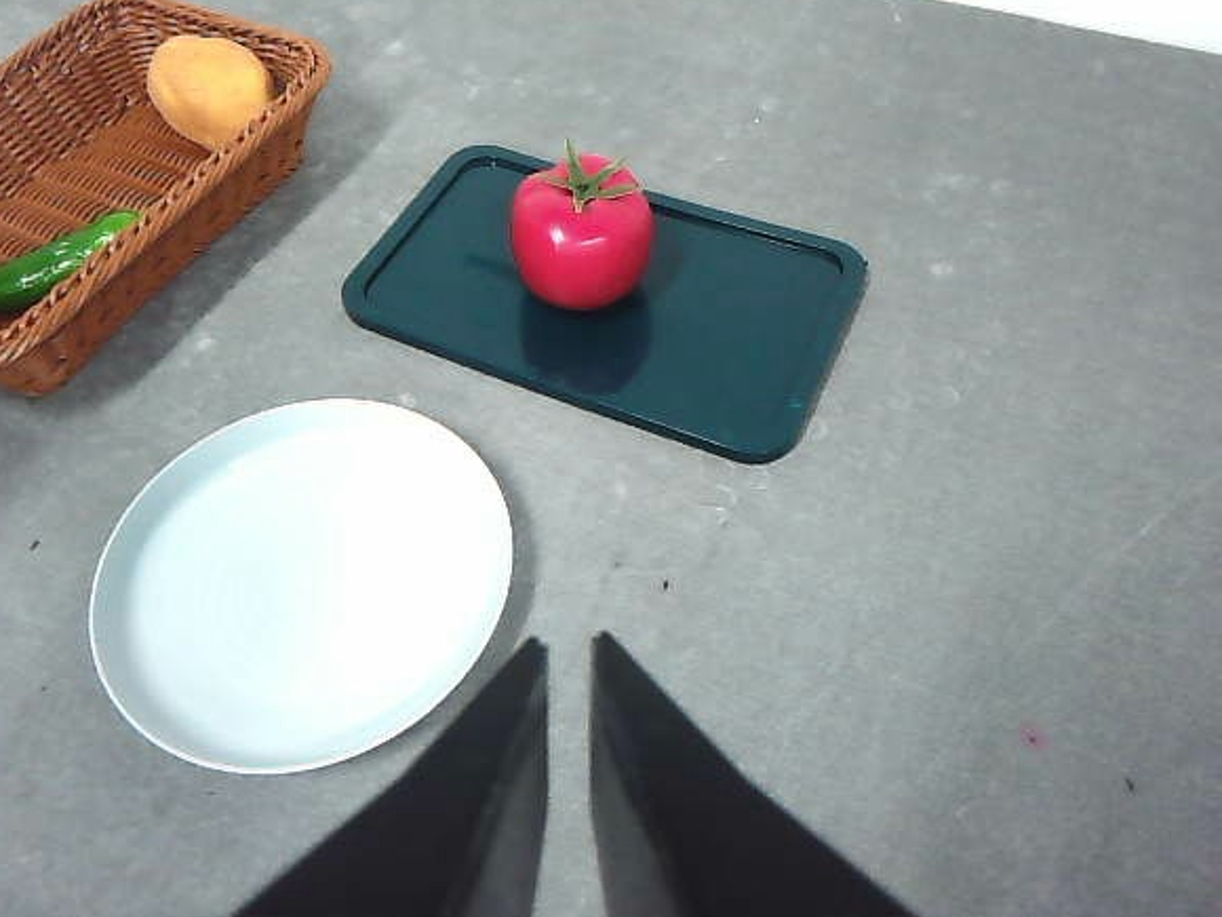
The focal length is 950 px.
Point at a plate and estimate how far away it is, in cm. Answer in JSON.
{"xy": [302, 584], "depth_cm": 43.1}
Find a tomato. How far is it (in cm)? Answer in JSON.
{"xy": [582, 226], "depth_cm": 47.1}
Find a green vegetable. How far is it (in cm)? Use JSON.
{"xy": [11, 285], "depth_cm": 50.7}
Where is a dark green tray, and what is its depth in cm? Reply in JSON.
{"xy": [713, 359], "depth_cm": 49.8}
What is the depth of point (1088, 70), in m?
0.63
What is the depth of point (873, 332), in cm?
50.9
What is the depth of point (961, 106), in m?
0.62
